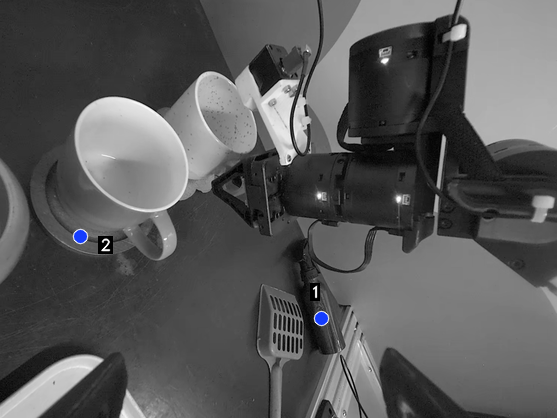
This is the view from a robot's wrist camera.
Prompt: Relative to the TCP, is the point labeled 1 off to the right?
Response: yes

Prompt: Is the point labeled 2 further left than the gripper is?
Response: yes

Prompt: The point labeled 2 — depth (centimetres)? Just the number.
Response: 22.9

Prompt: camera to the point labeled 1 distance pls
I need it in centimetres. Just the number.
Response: 43.2

